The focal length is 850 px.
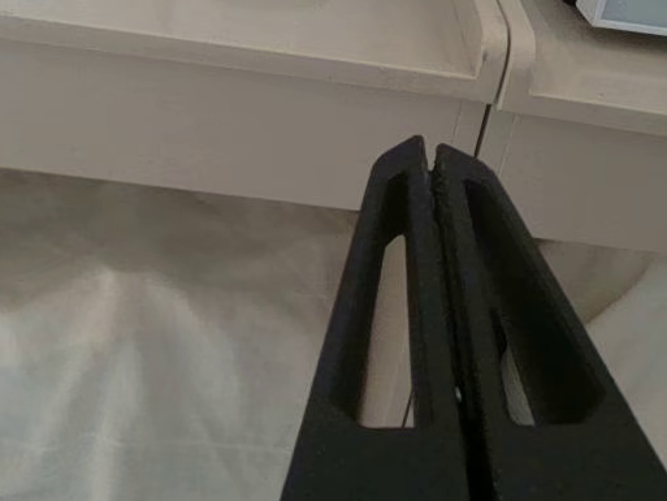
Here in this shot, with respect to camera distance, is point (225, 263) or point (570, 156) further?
point (225, 263)

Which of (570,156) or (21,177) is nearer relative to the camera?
(570,156)

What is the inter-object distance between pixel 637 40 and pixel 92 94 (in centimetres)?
36.3

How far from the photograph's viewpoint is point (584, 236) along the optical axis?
55.0 cm

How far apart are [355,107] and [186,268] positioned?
0.31 meters

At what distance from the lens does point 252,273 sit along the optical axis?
2.542 feet

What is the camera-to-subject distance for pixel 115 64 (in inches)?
18.97

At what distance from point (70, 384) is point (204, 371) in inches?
4.44

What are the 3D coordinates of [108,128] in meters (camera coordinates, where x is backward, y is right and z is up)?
(-0.511, -0.133, 0.074)

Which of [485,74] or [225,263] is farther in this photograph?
[225,263]

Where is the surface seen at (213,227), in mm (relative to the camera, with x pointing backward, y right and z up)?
(-789, -108, 23)

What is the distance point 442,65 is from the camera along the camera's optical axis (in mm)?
491

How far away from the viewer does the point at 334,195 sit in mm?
539

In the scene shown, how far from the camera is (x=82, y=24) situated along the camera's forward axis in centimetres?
47.0

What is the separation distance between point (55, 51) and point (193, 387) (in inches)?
14.50

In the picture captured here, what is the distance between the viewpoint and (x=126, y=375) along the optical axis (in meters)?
0.74

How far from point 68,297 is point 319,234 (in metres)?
0.23

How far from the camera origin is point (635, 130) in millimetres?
497

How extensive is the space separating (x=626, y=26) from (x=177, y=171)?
1.002 feet

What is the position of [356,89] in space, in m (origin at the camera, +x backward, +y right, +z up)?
(-0.489, 0.014, 0.094)

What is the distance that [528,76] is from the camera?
47.8 centimetres
